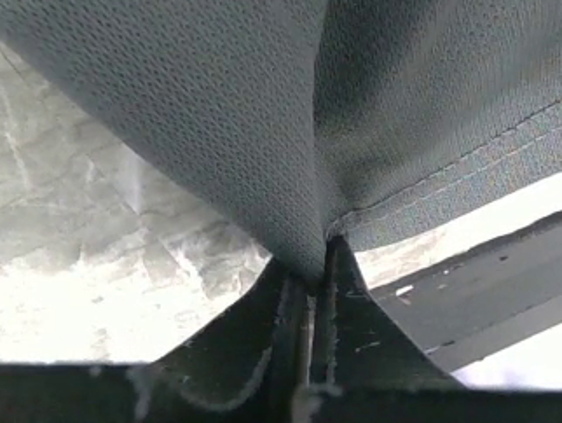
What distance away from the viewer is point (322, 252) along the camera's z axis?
129 millimetres

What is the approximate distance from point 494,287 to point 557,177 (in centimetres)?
6.3

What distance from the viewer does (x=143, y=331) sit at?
16.5 cm

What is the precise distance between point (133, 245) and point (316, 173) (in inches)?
1.44

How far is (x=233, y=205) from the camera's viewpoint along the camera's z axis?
0.11 metres

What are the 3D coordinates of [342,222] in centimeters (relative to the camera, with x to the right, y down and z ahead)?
(1.3, 0.2, 14.4)

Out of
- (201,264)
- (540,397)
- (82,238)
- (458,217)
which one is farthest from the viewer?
(458,217)

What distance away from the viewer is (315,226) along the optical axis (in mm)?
128

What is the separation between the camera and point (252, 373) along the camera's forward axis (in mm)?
78

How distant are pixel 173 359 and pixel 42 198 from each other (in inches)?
1.57

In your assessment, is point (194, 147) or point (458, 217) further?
point (458, 217)

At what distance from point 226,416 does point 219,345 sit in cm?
4.4

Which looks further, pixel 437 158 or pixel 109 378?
pixel 437 158

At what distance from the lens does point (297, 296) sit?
112mm

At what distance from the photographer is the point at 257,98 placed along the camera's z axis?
0.10 m

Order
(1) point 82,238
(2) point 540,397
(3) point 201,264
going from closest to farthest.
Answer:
(2) point 540,397 < (1) point 82,238 < (3) point 201,264

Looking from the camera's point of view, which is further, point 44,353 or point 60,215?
point 44,353

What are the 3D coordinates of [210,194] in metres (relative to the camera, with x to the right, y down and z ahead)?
(-0.011, -0.003, 0.108)

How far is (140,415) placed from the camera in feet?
0.12

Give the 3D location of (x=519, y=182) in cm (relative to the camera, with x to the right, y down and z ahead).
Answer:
(5.6, -0.7, 15.6)

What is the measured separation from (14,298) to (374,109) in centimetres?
7.5

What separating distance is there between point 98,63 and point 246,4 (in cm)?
1.9

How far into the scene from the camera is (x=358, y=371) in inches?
3.09
